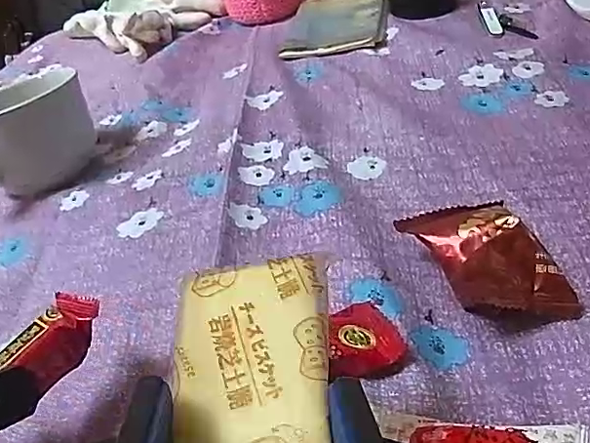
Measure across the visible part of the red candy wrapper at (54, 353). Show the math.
Actual size ≈ 2.3 cm
Edges: (28, 326), (71, 370)
Size in pixels = √((71 - 28)² + (370 - 326)²) = 62 px
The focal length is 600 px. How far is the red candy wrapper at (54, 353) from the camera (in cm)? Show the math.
Distance from the camera = focal length · actual size / size in pixels = 600 · 2.3 / 62 = 22.3 cm
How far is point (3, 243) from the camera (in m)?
0.363
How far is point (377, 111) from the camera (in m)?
0.353
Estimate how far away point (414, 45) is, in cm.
41.5
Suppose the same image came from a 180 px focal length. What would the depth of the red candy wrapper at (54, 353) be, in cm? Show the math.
Distance from the camera = focal length · actual size / size in pixels = 180 · 2.3 / 62 = 6.7 cm
